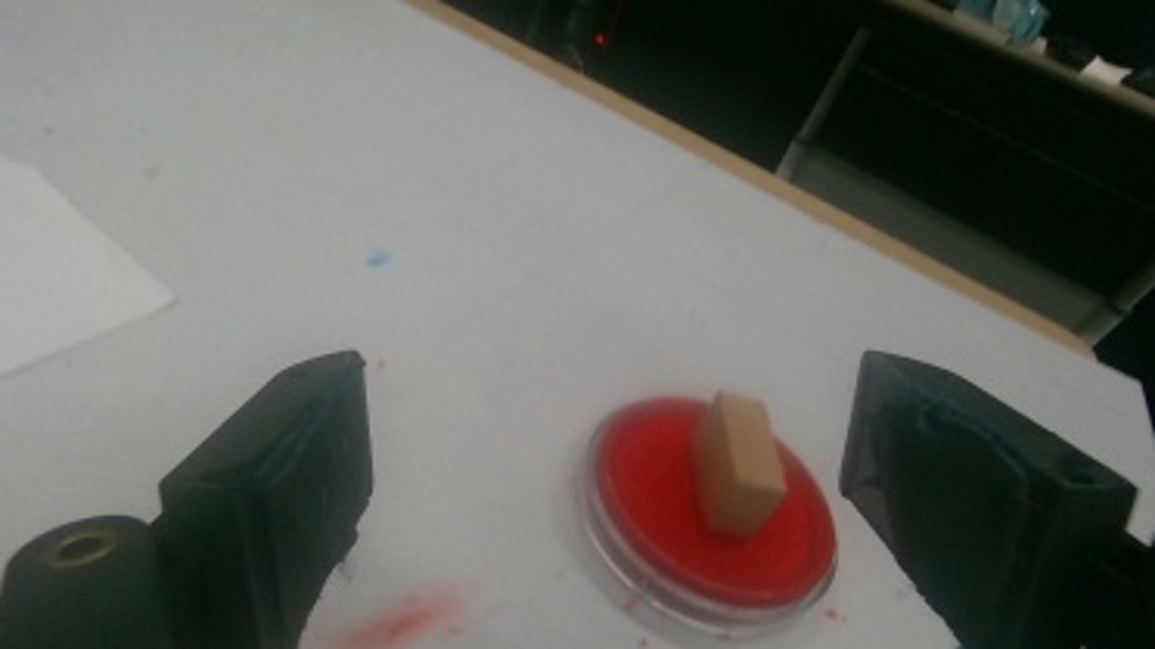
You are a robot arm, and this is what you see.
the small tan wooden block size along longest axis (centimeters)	3.9
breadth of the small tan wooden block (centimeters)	2.3
